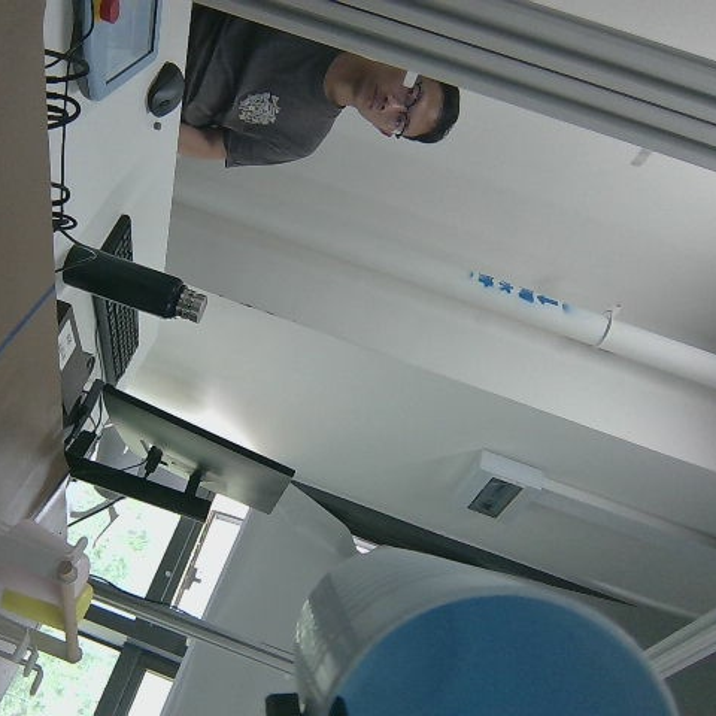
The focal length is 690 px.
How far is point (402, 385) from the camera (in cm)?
249.6
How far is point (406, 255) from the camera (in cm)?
253.7
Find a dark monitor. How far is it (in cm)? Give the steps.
Location: (227, 469)
Edges: (108, 414), (281, 493)
Span in pixels = √((281 - 108)² + (493 - 414)²) = 190 px
True span ≈ 31.6 cm
Distance = focal length · true span / span in pixels = 690 · 31.6 / 190 = 114.8 cm
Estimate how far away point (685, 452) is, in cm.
236.4
